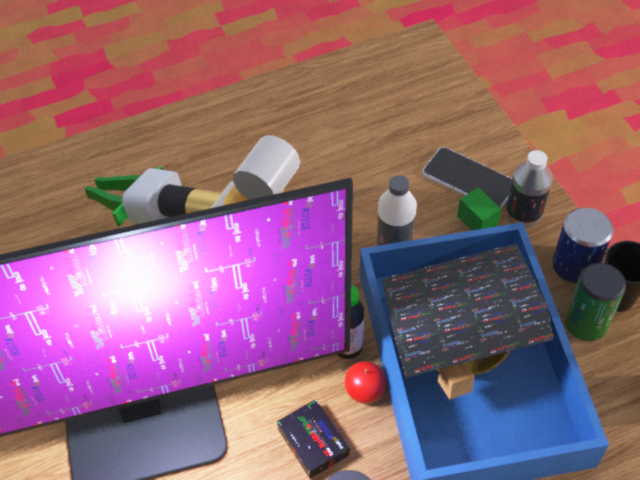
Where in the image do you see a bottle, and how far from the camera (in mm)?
(529, 190), 1536 mm

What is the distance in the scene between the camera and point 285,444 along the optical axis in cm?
139.5

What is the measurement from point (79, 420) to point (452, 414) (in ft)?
1.770

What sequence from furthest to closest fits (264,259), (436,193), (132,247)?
(436,193) > (264,259) > (132,247)

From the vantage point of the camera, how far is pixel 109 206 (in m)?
1.464

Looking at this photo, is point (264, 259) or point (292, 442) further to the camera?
point (292, 442)

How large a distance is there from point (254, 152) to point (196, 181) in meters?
0.479

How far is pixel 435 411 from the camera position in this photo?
1.419 metres

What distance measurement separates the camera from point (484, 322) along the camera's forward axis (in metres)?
1.292

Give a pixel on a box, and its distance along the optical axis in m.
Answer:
(313, 438), 1.371 m

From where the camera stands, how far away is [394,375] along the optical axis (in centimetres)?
137.3

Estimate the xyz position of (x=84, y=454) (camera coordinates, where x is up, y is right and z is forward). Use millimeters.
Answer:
(-303, -333, 1381)

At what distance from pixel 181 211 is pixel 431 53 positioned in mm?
690

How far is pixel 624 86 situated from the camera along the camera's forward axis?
9.048ft

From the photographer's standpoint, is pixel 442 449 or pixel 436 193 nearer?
pixel 442 449

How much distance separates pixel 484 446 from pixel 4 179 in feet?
3.044

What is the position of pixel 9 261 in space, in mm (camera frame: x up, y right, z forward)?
(-23, -330, 1040)

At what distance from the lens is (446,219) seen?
1.627 metres

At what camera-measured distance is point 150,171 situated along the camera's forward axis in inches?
57.37
